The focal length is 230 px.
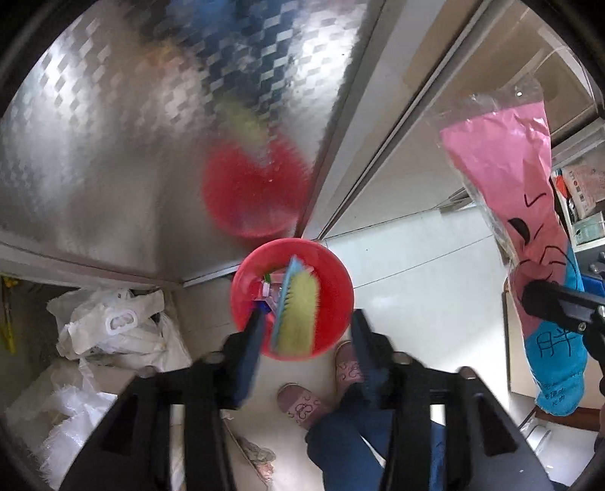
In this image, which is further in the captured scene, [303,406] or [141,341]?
[303,406]

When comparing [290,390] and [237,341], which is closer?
[237,341]

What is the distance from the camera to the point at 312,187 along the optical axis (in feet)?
0.787

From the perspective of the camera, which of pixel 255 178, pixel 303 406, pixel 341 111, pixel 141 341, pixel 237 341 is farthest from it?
pixel 303 406

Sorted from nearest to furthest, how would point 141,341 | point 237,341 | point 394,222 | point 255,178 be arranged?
point 237,341 → point 255,178 → point 141,341 → point 394,222

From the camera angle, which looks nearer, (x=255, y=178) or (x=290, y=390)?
(x=255, y=178)

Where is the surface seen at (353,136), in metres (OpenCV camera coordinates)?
(0.036, -0.079, 0.152)

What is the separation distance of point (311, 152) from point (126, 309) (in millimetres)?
381

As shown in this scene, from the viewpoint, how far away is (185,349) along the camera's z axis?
1.325ft

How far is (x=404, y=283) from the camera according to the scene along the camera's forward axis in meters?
0.589

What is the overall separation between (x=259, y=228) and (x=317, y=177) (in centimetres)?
13.0

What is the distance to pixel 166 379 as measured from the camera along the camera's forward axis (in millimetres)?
62

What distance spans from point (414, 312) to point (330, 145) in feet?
1.863

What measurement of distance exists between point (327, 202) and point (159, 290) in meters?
0.366

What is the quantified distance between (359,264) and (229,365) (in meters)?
0.539

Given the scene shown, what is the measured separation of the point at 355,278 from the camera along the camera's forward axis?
573mm

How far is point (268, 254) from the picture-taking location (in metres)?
0.383

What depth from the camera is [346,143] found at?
0.158 metres

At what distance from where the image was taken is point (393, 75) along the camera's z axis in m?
0.095

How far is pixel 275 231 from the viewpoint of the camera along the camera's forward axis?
0.358 metres

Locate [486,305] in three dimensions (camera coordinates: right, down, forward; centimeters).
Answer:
(66.6, 21.2, 62.1)

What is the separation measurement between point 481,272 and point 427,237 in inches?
11.12

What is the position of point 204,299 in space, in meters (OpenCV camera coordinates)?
(-0.227, 0.122, 0.490)
